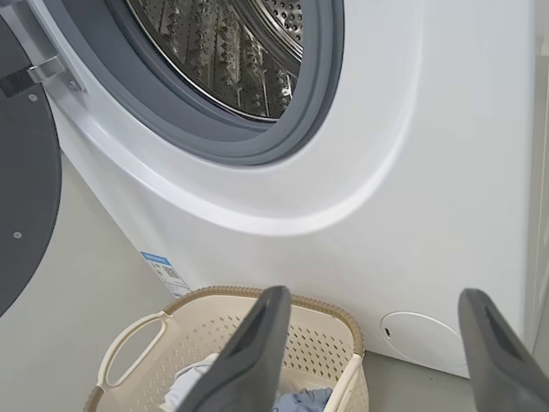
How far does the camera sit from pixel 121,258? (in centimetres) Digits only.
93.7

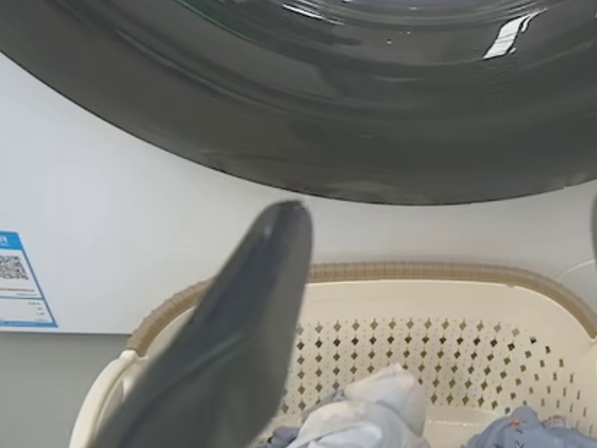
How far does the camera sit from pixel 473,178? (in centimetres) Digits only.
37.7

